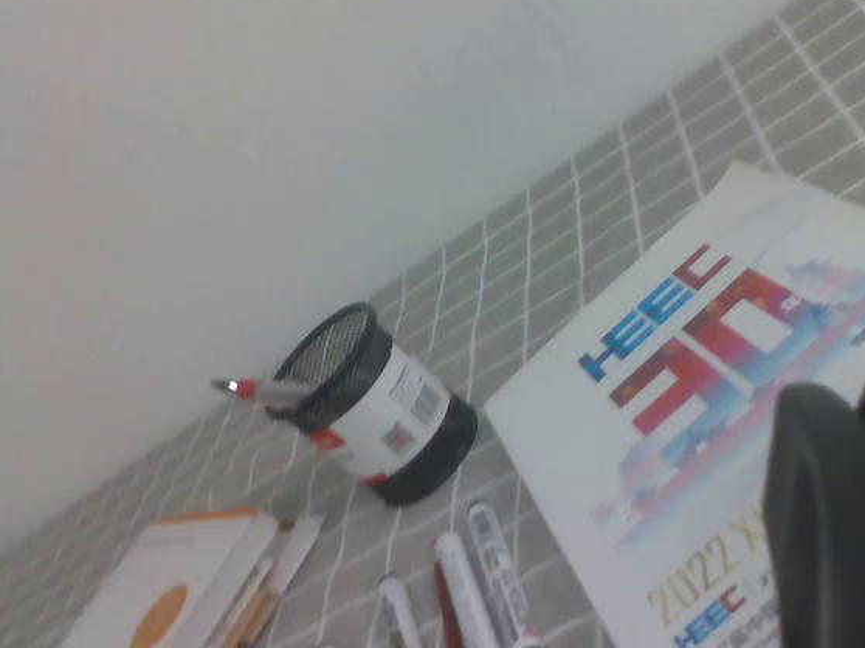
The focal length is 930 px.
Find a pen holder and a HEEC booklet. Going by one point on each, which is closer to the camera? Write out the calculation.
Pen holder: at (374, 406), depth ≈ 54.1 cm
HEEC booklet: at (698, 417), depth ≈ 41.1 cm
Compare the depths: 41.1 < 54.1
Answer: HEEC booklet
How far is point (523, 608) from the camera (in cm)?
41.7
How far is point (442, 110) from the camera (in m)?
0.76
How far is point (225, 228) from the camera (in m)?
0.83
